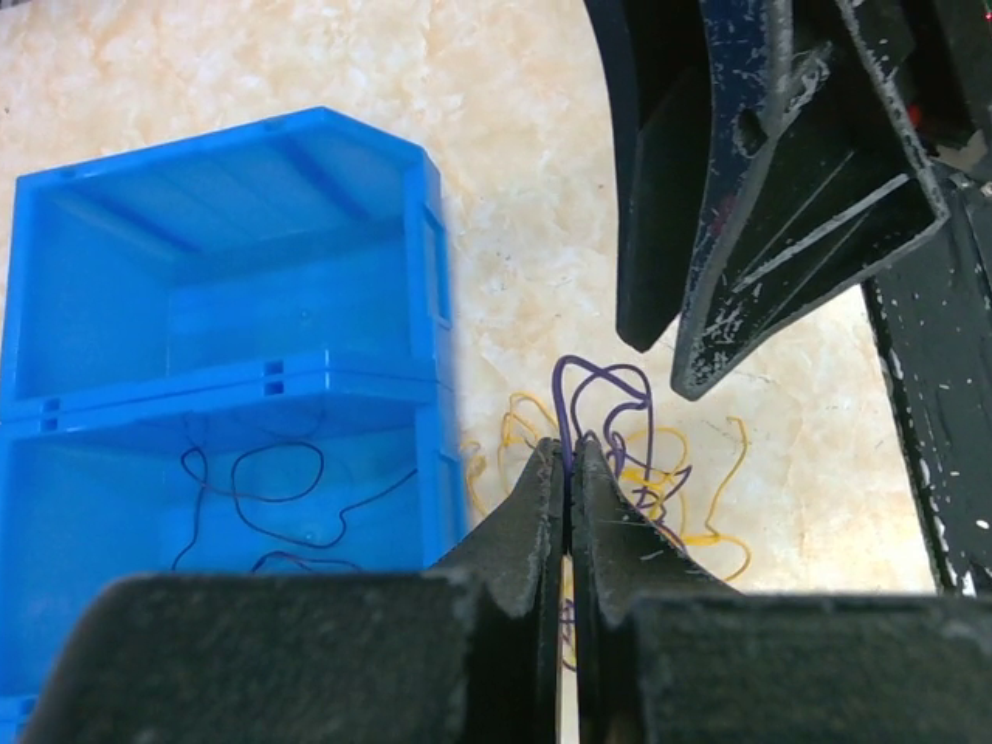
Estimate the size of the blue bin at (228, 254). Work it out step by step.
Actual size ≈ 25.2 cm
Opposite edges: (10, 276), (445, 243)
Apparent size = √((445 - 10)² + (276 - 243)²) = 436 px
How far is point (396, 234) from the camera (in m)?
0.47
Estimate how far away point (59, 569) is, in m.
0.38
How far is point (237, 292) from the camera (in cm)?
48.4
